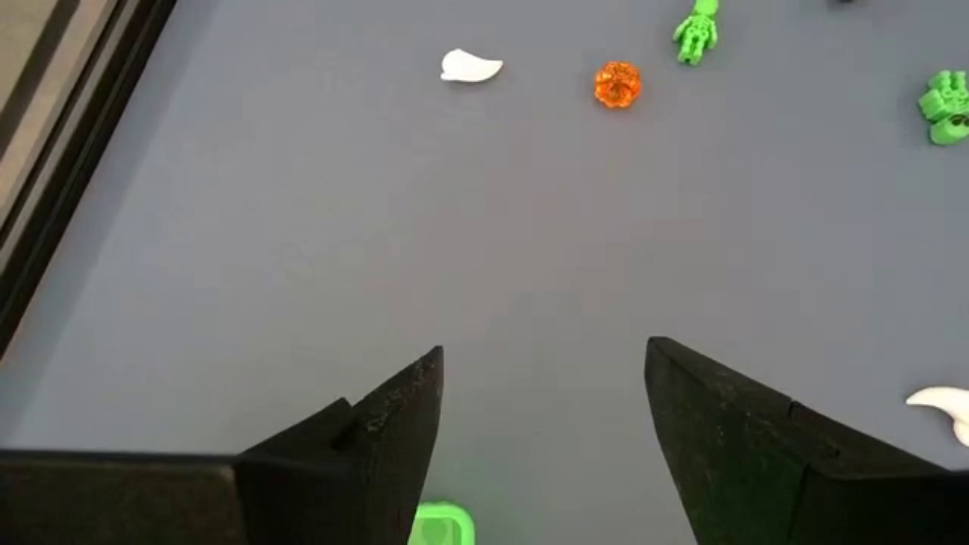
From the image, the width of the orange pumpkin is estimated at 2.3 centimetres.
